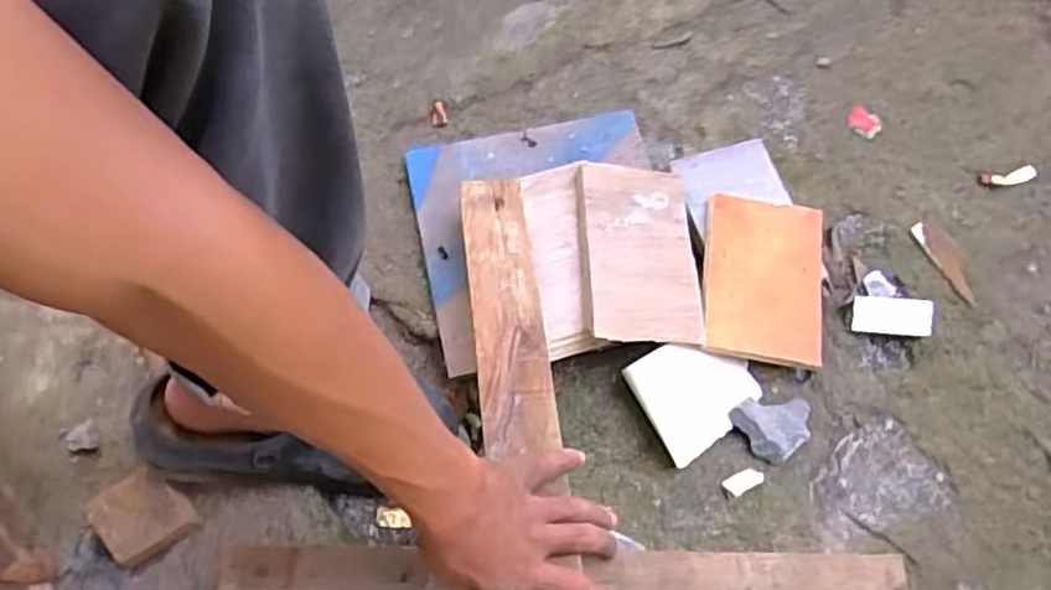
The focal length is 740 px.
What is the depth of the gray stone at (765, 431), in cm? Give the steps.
Edges: (728, 416), (810, 416)
Physical size ≈ 7.5 cm
Size in pixels = 810 − 728 = 82 px
Depth = focal length × physical size / size in pixels = 740 × 7.5 / 82 = 67.7 cm
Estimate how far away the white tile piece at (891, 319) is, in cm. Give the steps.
Edges: (851, 313), (933, 319)
Physical size ≈ 8.1 cm
Size in pixels = √((933 − 851)² + (319 − 313)²) = 82 px
Depth = focal length × physical size / size in pixels = 740 × 8.1 / 82 = 73.1 cm
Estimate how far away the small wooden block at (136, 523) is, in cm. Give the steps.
Edges: (104, 547), (184, 494)
Physical size ≈ 8.0 cm
Size in pixels = √((184 − 104)² + (547 − 494)²) = 96 px
Depth = focal length × physical size / size in pixels = 740 × 8.0 / 96 = 61.7 cm
